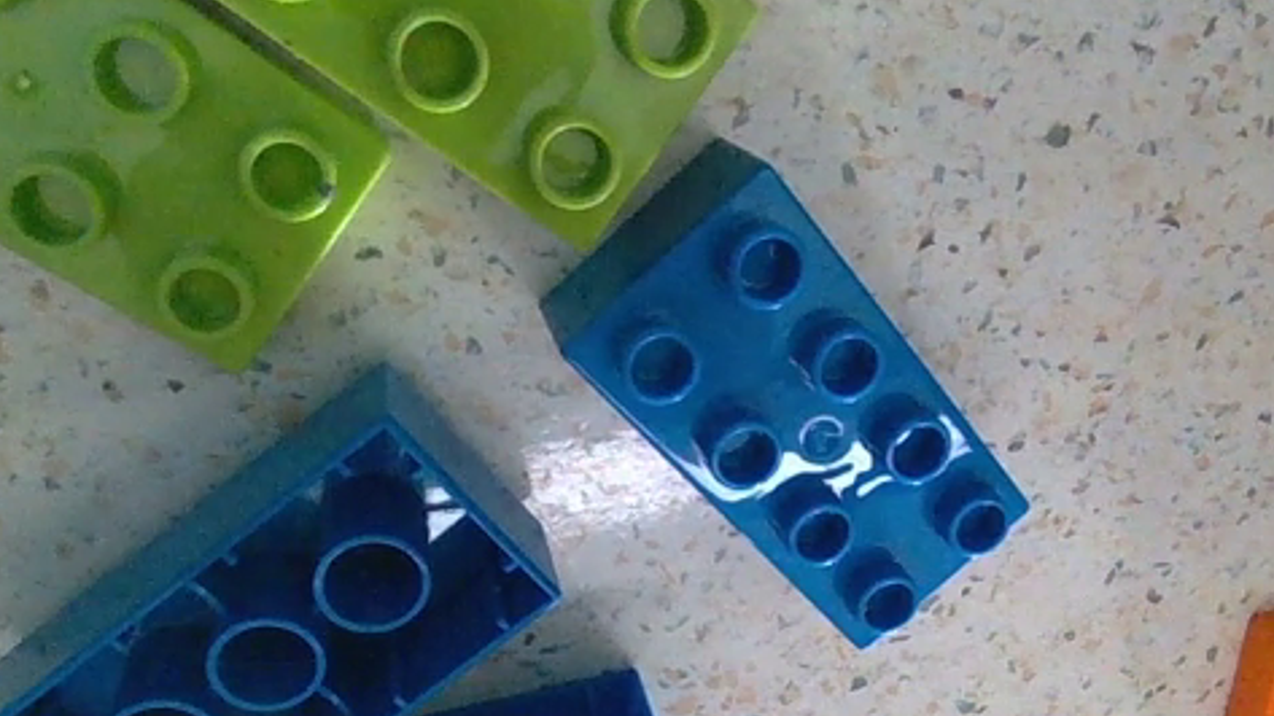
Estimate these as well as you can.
What is the length of the blue brick near (790, 429) at its widest or tallest, whichever is longer? In cm, please. Tell me briefly. -> Around 6.5 centimetres, longest side.
Ignore everything else; how wide is the blue brick near (790, 429)? In cm, please. Answer in a sentence. -> I'd say 3.1 centimetres.
Can you tell me whether the blue brick near (790, 429) or the lime green bricks near (214, 117) is closer to the camera? Tell me briefly. -> Should be the lime green bricks.
